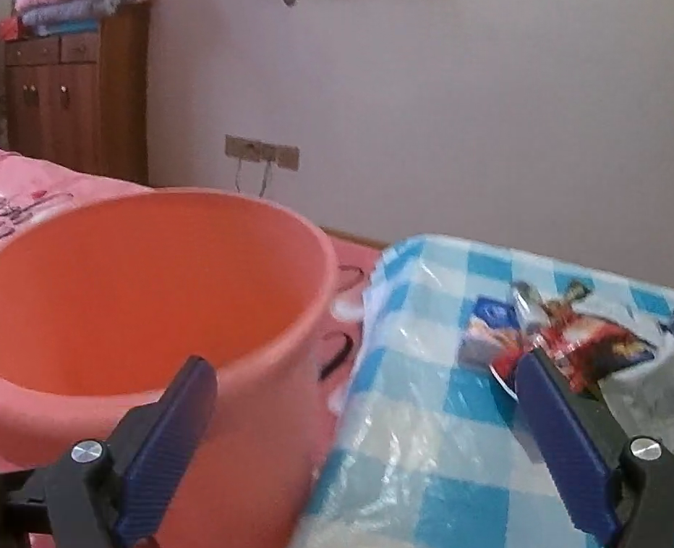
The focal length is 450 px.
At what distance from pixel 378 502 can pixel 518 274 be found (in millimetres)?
353

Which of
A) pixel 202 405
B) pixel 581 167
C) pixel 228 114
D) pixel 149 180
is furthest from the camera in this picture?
pixel 149 180

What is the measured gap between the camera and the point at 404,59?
1380mm

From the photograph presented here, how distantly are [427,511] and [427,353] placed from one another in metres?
0.16

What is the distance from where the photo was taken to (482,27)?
4.024ft

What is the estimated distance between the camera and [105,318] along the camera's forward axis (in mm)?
303

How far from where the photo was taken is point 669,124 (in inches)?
44.03

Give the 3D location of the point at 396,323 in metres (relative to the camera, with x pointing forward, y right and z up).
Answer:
(0.409, 0.055, -0.047)

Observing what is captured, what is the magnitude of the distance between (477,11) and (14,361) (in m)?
1.49

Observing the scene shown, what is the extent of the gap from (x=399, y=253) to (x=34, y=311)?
0.43 metres

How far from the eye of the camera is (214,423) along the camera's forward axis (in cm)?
14.7

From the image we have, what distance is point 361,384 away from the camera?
13.50 inches

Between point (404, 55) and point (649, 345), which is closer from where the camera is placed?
point (649, 345)

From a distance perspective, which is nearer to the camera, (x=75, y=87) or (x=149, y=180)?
(x=75, y=87)

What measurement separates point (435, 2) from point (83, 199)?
3.974 feet

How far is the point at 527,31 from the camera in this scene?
3.864 ft

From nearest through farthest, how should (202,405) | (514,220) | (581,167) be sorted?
(202,405), (581,167), (514,220)

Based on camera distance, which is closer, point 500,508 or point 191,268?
point 500,508

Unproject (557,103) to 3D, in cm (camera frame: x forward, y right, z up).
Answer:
(125.3, 72.5, 55.3)

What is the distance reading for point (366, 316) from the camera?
506mm

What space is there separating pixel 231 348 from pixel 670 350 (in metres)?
0.36

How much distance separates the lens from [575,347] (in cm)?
30.5

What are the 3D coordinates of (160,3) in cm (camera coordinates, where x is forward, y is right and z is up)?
(159.5, -80.9, 117.8)
